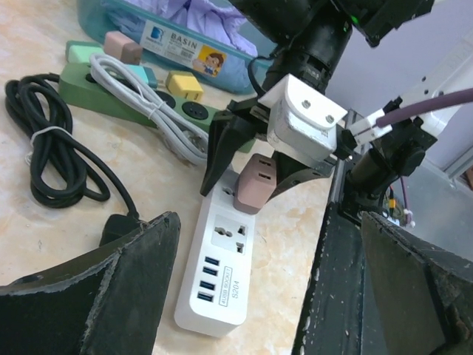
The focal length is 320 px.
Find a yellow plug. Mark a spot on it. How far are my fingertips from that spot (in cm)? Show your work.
Where the fingertips would meet: pixel (268, 219), depth ≈ 14.9 cm
Yellow plug: pixel (184, 88), depth ≈ 46.2 cm
Forward = object depth - fingertip depth = 46.2 - 14.9 = 31.3 cm
Right of the fingertips ≈ -12.3 cm
Down from the fingertips ≈ -14.8 cm
Total distance = √(forward² + right² + down²) = √(31.3² + (-12.3)² + (-14.8)²) = 36.7 cm
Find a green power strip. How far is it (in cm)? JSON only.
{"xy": [84, 94], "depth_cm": 36.2}
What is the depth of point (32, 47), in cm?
40.4
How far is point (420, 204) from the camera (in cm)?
62.2
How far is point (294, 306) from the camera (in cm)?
32.6
